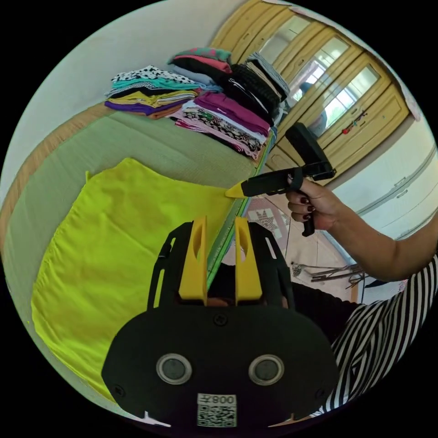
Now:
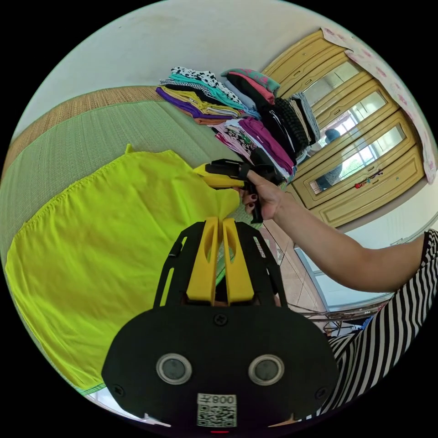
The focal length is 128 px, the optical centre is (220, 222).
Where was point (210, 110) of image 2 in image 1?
[161, 101]
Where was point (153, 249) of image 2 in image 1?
[137, 265]
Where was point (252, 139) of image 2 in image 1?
[213, 114]
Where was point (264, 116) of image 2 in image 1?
[226, 87]
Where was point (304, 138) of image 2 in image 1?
[273, 95]
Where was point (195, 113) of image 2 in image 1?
[147, 111]
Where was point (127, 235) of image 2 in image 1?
[111, 259]
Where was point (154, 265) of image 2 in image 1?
[143, 280]
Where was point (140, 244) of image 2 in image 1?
[124, 264]
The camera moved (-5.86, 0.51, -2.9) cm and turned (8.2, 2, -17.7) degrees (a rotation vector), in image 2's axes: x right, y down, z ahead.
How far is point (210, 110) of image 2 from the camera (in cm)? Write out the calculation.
Match in image 1: (161, 101)
Lens distortion: too large to triangulate
Estimated depth ≈ 46.4 cm
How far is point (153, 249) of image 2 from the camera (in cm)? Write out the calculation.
Match in image 1: (137, 265)
Lens distortion: too large to triangulate
Estimated depth ≈ 21.7 cm
